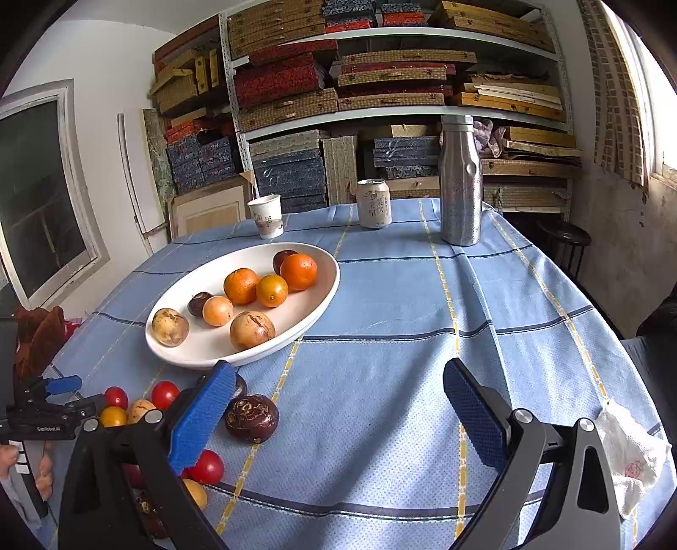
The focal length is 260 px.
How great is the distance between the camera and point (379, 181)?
0.46m

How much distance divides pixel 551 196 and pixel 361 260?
1373mm

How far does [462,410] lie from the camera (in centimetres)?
8.6

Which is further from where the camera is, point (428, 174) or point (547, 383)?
point (428, 174)

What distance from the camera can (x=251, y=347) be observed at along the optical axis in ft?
0.73

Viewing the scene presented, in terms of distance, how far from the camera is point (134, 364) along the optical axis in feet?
0.82

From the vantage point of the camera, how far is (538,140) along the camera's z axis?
88.0 centimetres

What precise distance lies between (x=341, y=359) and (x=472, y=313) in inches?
5.65

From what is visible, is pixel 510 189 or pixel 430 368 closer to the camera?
pixel 430 368

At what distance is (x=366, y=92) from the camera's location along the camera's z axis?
1026 mm

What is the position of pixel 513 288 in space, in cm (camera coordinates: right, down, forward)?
(21.3, 0.0, 27.2)

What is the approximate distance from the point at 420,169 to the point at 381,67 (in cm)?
57.9

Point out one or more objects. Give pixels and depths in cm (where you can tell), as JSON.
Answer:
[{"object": "bench", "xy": [402, 339], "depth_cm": 24.1}, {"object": "tall steel bottle", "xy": [460, 180], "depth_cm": 33.9}, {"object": "can", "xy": [373, 204], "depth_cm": 46.4}, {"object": "crumpled white tissue", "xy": [631, 457]}, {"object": "plate", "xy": [326, 292]}, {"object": "cup", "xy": [267, 216], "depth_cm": 51.3}]

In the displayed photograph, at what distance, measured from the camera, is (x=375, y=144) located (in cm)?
115.5

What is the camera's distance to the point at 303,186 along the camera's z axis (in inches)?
52.41

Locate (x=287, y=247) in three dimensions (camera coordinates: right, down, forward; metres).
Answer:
(-0.082, -0.063, 0.392)

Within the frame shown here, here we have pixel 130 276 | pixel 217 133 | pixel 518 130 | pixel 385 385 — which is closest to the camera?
pixel 385 385

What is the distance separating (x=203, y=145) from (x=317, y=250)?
1490mm
